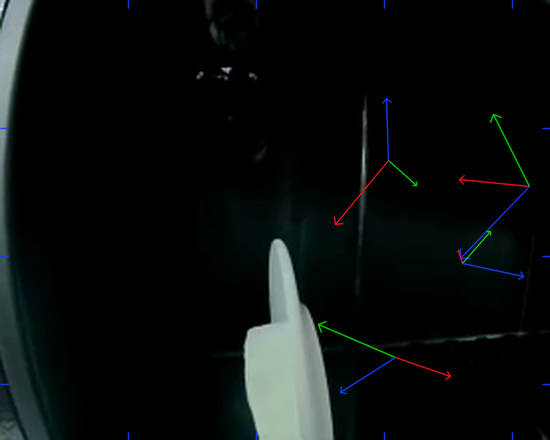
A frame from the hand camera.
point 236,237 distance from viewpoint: 39cm
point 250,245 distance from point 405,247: 22cm
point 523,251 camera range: 41cm
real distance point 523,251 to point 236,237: 46cm
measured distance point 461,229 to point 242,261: 33cm
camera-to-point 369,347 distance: 40cm
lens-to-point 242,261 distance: 39cm
